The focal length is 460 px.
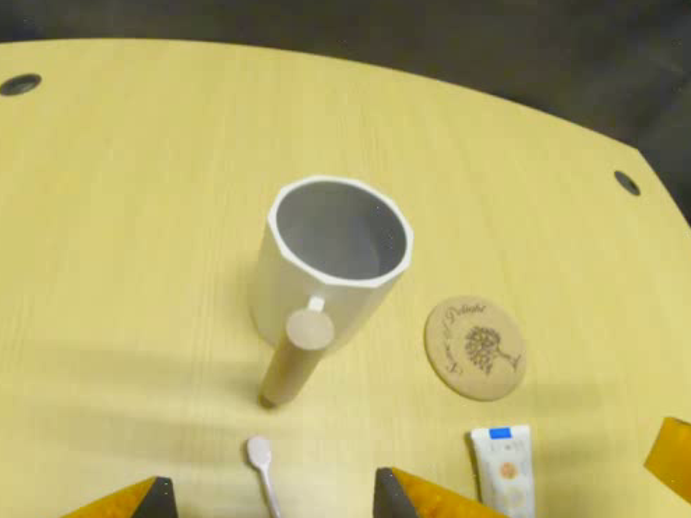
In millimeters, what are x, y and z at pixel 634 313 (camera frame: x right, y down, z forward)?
(348, 66, 441)

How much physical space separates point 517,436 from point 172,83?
57.6cm

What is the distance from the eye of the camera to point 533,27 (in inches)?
23.63

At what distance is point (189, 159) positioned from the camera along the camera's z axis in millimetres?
409

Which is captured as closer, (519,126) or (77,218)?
(77,218)

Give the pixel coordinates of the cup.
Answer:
[328, 264]

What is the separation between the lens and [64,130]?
39.8 cm

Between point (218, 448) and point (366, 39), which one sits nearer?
point (218, 448)

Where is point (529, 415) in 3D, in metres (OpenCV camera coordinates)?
(0.160, 0.142, 0.327)

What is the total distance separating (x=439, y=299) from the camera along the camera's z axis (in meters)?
0.378

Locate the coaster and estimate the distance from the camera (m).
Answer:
(475, 346), 0.352 m

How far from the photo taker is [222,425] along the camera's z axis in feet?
0.858

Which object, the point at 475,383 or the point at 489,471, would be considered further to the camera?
the point at 475,383

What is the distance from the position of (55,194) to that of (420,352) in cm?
35.8

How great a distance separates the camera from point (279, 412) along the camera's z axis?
0.916ft

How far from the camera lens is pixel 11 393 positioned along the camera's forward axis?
224 mm

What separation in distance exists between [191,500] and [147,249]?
221mm

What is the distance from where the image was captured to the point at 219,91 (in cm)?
50.5

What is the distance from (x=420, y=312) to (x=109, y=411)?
0.255m
